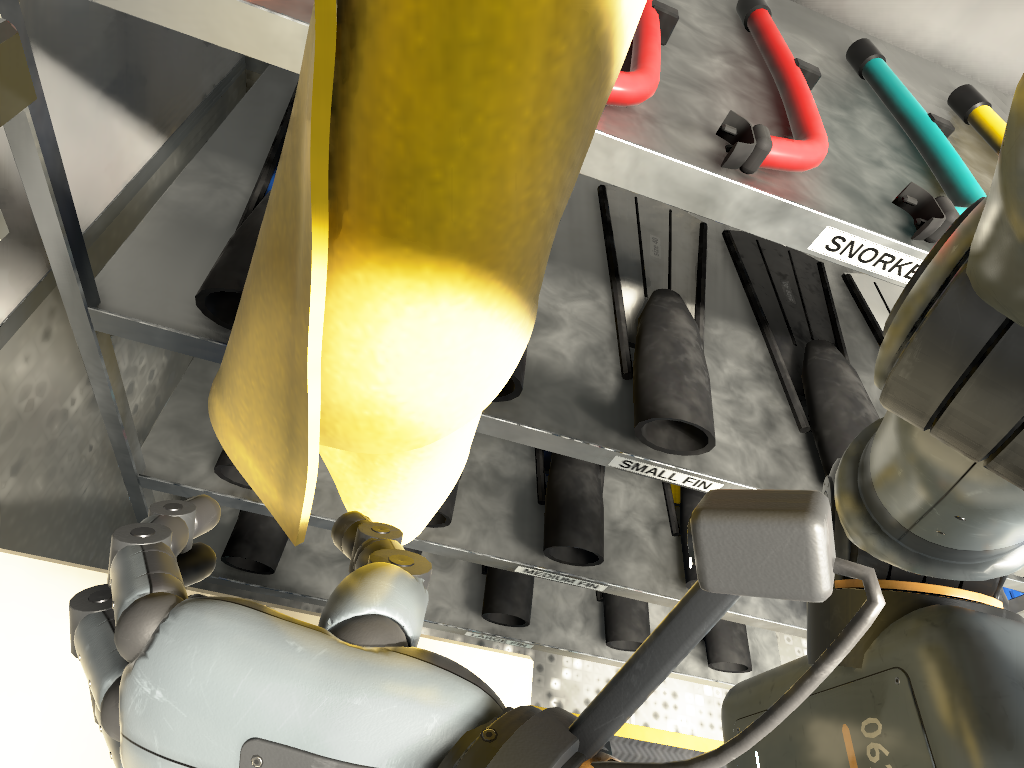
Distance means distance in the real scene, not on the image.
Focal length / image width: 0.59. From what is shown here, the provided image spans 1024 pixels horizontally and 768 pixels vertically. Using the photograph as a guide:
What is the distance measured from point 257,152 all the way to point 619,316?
1.886ft

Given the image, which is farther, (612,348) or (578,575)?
(578,575)

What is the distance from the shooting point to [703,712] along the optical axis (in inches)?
58.67

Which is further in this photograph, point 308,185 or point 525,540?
point 525,540

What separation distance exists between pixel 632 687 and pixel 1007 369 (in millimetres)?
130

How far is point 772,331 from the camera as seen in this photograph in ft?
3.307

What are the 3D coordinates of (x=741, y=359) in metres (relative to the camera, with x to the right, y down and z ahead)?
(0.353, -0.038, 0.953)

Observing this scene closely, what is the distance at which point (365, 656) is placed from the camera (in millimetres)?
158

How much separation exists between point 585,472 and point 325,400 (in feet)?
2.917

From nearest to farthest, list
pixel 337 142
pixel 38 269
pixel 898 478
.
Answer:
pixel 337 142 → pixel 898 478 → pixel 38 269

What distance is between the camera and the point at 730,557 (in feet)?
0.402

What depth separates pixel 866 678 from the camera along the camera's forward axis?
375 mm

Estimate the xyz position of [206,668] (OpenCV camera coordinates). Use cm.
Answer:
(-7.6, 7.1, 15.4)

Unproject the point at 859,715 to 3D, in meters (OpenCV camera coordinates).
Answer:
(0.209, 0.199, 0.372)

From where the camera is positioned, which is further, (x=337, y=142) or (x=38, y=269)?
(x=38, y=269)

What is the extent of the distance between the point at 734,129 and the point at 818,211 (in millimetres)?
99

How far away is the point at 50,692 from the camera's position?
1.393ft

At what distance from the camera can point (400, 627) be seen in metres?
0.181

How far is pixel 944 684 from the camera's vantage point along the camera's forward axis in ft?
1.087

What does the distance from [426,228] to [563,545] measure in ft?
2.888

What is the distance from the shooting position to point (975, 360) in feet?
0.560

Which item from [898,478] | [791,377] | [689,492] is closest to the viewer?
[898,478]
